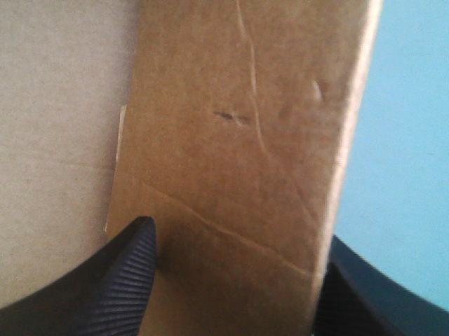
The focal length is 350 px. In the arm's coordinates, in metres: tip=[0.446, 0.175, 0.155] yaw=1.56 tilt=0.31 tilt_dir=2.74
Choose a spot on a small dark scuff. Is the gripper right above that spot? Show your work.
Small dark scuff: pixel (231, 115)
Going straight down, the gripper lands at: (227, 242)
Gap right in the picture ≈ -0.001 m
Gap up in the picture ≈ 0.045 m
Picture right, in the arm's axes = (cos(yaw), sin(yaw)) = (cos(1.56), sin(1.56)) = (0.011, 1.000)
Picture up, in the arm's axes = (-sin(yaw), cos(yaw)) = (-1.000, 0.011)
Move = gap right × picture right + gap up × picture up = -0.001 × (0.011, 1.000) + 0.045 × (-1.000, 0.011) = (-0.045, -0.001) m
New position = tip + move = (0.446, 0.175) + (-0.045, -0.001) = (0.401, 0.174) m
Distance to move = √((-0.045)² + (-0.001)²) = 0.045 m
Lined up (within 0.02 m)? 0.045 ≥ 0.02, so no
